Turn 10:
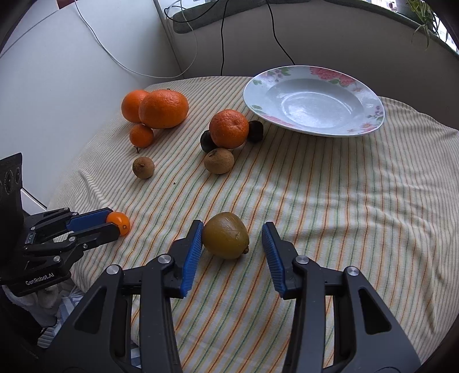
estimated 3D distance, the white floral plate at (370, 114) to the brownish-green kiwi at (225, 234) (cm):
19.9
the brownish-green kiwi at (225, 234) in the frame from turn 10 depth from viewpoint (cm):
10.5
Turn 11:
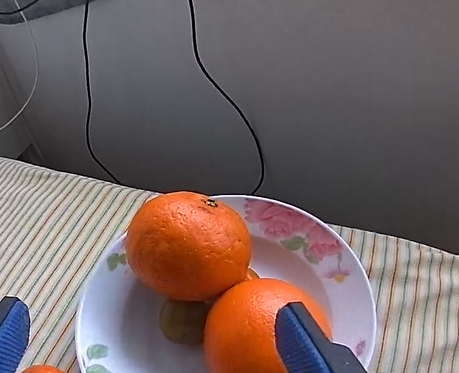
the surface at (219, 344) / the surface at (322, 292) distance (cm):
8.6
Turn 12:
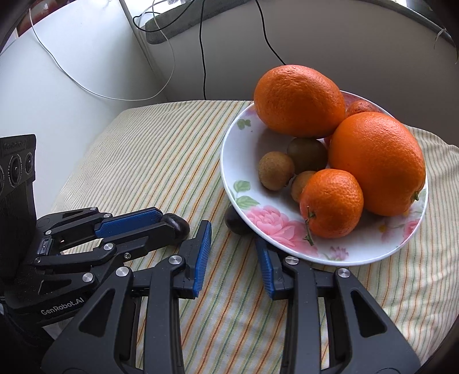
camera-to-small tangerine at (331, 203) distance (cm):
7.1
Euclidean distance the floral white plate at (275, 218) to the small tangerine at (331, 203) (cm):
3.8
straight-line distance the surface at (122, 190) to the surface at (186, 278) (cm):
16.9
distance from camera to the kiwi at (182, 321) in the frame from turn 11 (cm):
20.5
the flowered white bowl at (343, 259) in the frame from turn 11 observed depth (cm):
23.0
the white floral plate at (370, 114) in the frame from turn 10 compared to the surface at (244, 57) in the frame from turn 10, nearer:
white floral plate at (370, 114) in the frame from turn 10
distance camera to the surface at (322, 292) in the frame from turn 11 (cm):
22.7
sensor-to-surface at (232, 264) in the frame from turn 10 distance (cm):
11.6
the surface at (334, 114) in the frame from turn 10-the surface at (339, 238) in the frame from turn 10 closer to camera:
surface at (339, 238) in the frame from turn 10
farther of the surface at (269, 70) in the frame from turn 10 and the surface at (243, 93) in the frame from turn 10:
surface at (269, 70) in the frame from turn 10
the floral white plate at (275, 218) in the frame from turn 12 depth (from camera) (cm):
10.1
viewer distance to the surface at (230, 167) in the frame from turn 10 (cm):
16.3
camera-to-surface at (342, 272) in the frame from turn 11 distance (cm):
22.6
